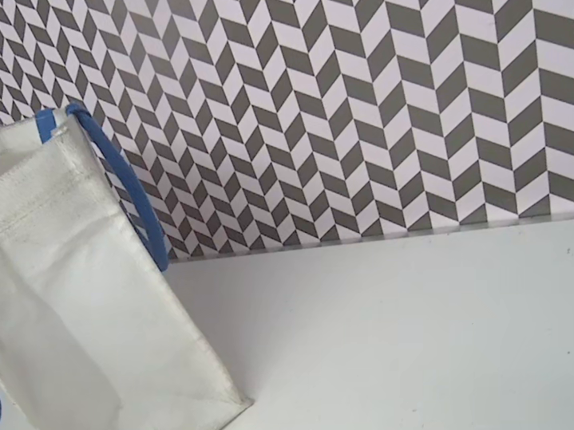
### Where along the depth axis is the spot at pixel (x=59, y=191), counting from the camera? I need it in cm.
Approx. 32.7 centimetres

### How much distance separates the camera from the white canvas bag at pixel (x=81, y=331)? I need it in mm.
Approx. 337 millimetres

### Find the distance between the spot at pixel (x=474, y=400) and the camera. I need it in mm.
Approx. 359 millimetres

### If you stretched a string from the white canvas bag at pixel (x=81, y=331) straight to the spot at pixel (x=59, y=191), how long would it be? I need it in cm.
Approx. 8.8 centimetres

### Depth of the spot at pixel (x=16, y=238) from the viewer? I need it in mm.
Approx. 314 millimetres

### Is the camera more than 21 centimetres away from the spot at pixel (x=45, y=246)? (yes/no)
Yes

